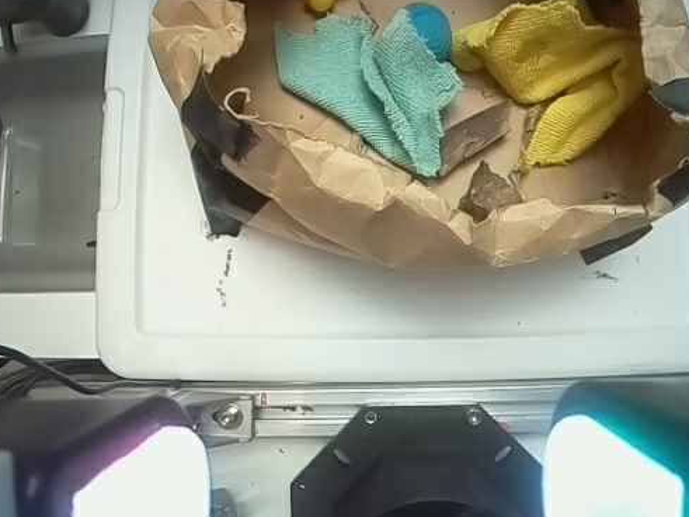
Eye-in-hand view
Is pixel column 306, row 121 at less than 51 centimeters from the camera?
yes
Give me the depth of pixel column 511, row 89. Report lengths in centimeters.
27.6 centimeters
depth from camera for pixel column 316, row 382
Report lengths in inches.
11.6 inches
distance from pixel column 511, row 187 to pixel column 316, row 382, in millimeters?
169 millimeters
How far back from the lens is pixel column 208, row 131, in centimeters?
18.1 centimeters
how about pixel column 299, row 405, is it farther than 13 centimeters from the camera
yes
